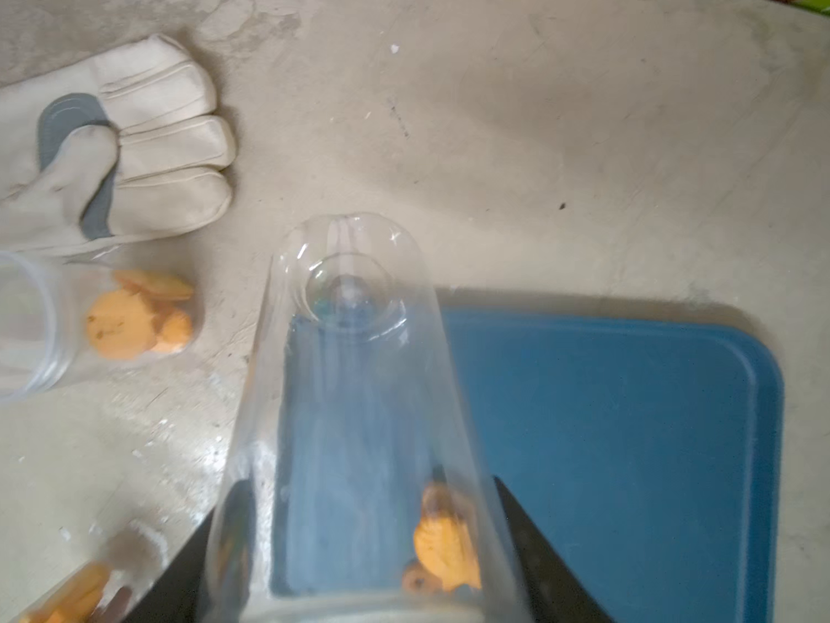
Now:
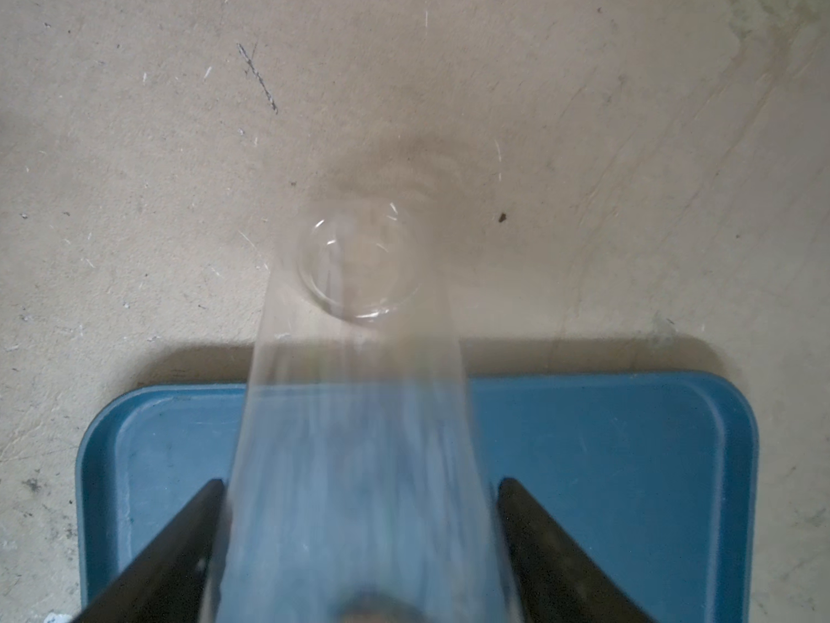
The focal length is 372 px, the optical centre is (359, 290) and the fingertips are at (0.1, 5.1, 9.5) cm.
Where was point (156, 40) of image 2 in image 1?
[339, 98]
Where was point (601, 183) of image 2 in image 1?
[643, 183]
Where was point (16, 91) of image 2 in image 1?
[262, 130]
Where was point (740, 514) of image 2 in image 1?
[769, 451]
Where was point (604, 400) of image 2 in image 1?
[642, 345]
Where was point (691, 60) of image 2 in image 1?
[723, 91]
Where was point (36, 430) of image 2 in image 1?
[252, 326]
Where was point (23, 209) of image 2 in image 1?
[259, 196]
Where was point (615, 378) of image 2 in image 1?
[652, 329]
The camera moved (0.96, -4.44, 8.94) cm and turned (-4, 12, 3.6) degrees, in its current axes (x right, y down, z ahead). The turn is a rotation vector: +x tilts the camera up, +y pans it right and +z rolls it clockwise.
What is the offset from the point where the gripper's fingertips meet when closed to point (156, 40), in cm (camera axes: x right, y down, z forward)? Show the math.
Same point in image 1: (339, 98)
Lens distortion: small
Without the rotation = (339, 98) rotated by (4, -12, -3.6) degrees = (242, 60)
Shift in x = 242 - 156 = 86 px
Pixels from centre = 242 - 359 = -117 px
Depth = (focal length · move right - pixels from centre · move ahead) / shift = (372 · 0.96 - (-117) · 8.94) / 86 = (357.12 - (-1045.98)) / 86 = 1403.1 / 86 = 16.3 cm
Right of the camera ≈ -8.9 cm
Down from the camera ≈ -10.2 cm
From the fingertips = (right, down, depth) - fingertips = (-8.9, -10.2, 16.3) - (0.1, 5.1, 9.5) = (-9.0, -15.3, 6.8) cm
Is that point where the fingertips would close? no
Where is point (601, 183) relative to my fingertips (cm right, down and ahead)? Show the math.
Same point in image 1: (643, 183)
Lens distortion: small
Without the rotation = (643, 183) rotated by (4, -12, -3.6) degrees = (533, 155)
Shift in x = 533 - 601 = -68 px
Pixels from centre = 533 - 359 = 174 px
Depth = (focal length · move right - pixels from centre · move ahead) / shift = (372 · 0.96 - 174 · 8.94) / (-68) = (357.12 - 1555.56) / (-68) = -1198.44 / (-68) = 17.6 cm
Right of the camera ≈ 11.4 cm
Down from the camera ≈ -4.7 cm
From the fingertips = (right, down, depth) - fingertips = (11.4, -4.7, 17.6) - (0.1, 5.1, 9.5) = (11.3, -9.8, 8.1) cm
Is that point where the fingertips would close? no
